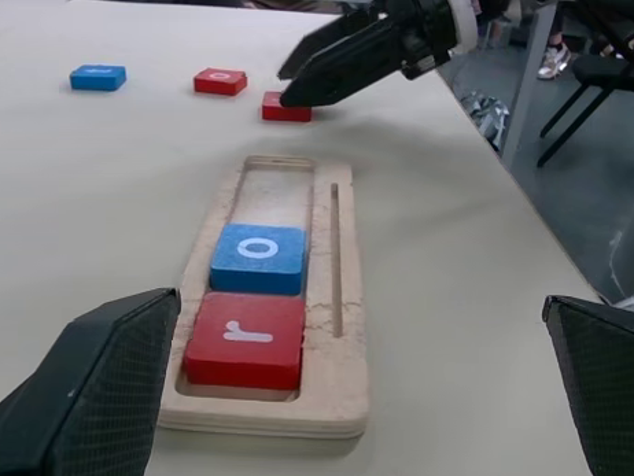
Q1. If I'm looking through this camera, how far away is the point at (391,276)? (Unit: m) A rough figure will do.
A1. roughly 0.19 meters

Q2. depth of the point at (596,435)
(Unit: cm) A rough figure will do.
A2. roughly 8 centimeters

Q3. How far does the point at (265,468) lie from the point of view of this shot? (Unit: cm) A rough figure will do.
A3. roughly 12 centimeters

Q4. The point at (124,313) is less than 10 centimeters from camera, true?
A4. yes

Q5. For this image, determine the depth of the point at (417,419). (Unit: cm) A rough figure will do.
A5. roughly 14 centimeters

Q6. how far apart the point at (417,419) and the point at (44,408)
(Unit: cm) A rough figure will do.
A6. roughly 10 centimeters

